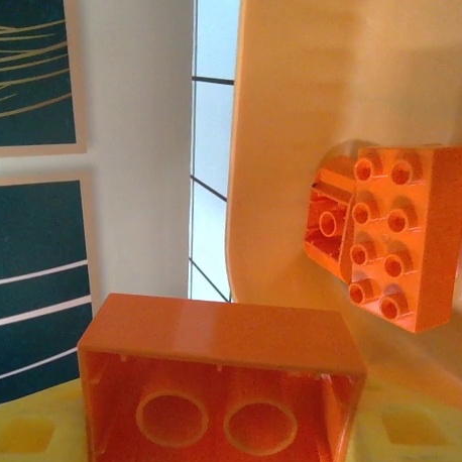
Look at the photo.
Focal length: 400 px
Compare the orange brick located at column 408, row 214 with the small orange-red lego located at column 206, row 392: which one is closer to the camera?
the small orange-red lego

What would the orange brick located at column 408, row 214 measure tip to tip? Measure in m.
roughly 0.063 m

